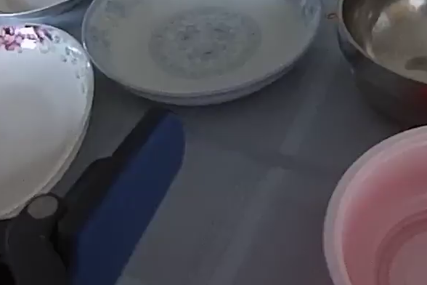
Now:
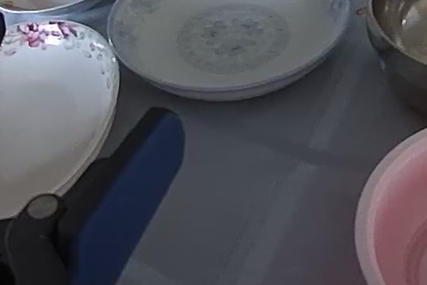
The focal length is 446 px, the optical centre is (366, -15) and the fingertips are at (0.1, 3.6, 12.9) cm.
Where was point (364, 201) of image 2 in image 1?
[333, 206]
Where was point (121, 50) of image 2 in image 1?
[95, 55]
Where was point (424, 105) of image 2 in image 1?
[393, 111]
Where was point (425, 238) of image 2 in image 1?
[394, 242]
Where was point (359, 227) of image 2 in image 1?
[327, 232]
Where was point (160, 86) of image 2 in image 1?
[133, 90]
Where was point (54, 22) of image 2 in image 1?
[30, 25]
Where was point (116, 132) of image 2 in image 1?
[100, 134]
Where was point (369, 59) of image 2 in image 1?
[339, 65]
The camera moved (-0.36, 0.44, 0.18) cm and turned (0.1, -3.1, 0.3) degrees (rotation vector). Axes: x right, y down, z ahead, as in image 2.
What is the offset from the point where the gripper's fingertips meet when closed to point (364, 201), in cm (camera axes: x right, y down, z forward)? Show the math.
In image 1: (333, 206)
Lens distortion: too large to triangulate
Estimated depth ≈ 15.5 cm
Right of the camera ≈ -0.1 cm
Down from the camera ≈ 8.2 cm
From the fingertips = (right, down, depth) - fingertips = (-0.1, 8.2, 15.5) - (0.1, 3.6, 12.9) = (-0.2, 4.6, 2.6) cm
Between the fingers? no
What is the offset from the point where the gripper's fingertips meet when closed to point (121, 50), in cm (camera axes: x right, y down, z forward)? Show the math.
In image 1: (95, 55)
Lens distortion: too large to triangulate
Estimated depth ≈ 25.3 cm
Right of the camera ≈ -15.7 cm
Down from the camera ≈ 4.2 cm
From the fingertips = (right, down, depth) - fingertips = (-15.7, 4.2, 25.3) - (0.1, 3.6, 12.9) = (-15.8, 0.6, 12.4) cm
Between the fingers? no
